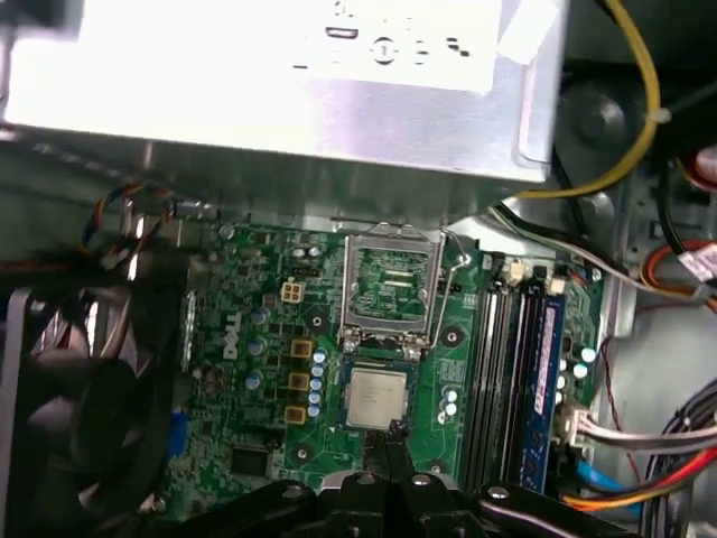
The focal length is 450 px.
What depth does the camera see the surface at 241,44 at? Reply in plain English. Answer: Close to 10.4 centimeters.
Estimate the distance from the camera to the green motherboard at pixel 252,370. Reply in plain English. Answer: Depth: 24.8 centimeters.
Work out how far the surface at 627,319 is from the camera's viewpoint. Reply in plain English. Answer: Roughly 25.0 centimeters.
